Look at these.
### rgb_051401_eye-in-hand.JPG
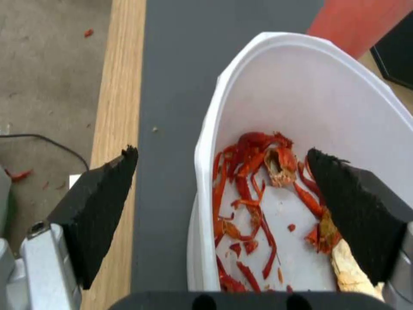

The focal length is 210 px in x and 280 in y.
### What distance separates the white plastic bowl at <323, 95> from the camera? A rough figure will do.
19 centimetres.

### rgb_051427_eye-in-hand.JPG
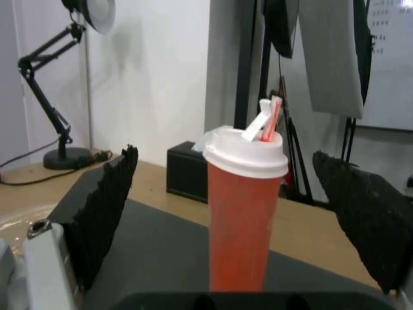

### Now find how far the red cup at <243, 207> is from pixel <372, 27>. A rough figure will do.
233 centimetres.

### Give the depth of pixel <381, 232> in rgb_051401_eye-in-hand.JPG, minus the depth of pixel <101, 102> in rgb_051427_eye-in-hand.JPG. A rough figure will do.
-78 centimetres.

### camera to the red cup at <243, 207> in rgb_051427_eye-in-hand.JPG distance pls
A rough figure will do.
20 centimetres.

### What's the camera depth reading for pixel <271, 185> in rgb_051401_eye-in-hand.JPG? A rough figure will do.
22 centimetres.

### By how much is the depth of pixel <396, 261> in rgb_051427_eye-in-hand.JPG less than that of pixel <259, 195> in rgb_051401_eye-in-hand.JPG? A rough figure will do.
13 centimetres.

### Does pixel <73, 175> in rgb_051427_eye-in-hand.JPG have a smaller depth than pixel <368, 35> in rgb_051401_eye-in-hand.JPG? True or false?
False.

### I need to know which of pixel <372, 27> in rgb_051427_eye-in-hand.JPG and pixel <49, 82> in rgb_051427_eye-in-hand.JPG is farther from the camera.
Pixel <372, 27> in rgb_051427_eye-in-hand.JPG.

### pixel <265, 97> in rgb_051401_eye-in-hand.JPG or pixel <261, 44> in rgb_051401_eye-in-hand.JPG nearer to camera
Pixel <261, 44> in rgb_051401_eye-in-hand.JPG.

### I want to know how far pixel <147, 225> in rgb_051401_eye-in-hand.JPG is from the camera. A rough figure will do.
17 centimetres.

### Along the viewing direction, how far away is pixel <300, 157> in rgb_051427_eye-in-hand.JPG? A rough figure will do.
209 centimetres.

